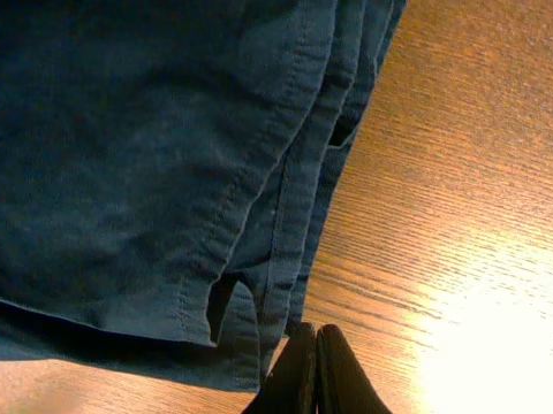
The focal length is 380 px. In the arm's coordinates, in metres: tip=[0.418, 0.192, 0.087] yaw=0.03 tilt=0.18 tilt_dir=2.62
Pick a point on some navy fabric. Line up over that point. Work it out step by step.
Navy fabric: at (153, 114)
Where the gripper would land: (347, 214)
Offset right in the picture: about -0.073 m
Offset up in the picture: about 0.050 m
Picture right, in the arm's axes = (cos(yaw), sin(yaw)) = (cos(0.03), sin(0.03)) = (1.000, 0.030)
Picture up, in the arm's axes = (-sin(yaw), cos(yaw)) = (-0.030, 1.000)
Move = offset right * picture right + offset up * picture up = -0.073 * (1.000, 0.030) + 0.050 * (-0.030, 1.000) = (-0.074, 0.048) m
New position = tip + move = (0.418, 0.192) + (-0.074, 0.048) = (0.344, 0.240) m
Length of the move = sqrt((-0.074)^2 + 0.048^2) = 0.088 m
Lined up already (within 0.02 m)? 0.088 >= 0.02, so no
